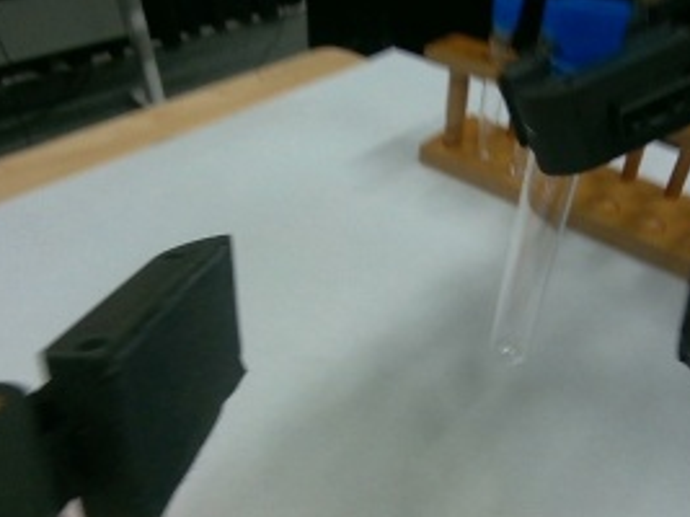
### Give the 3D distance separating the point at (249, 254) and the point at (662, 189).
270 mm

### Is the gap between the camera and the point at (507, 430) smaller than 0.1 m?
no

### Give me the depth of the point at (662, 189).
350 mm

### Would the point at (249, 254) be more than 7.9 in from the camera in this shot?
yes

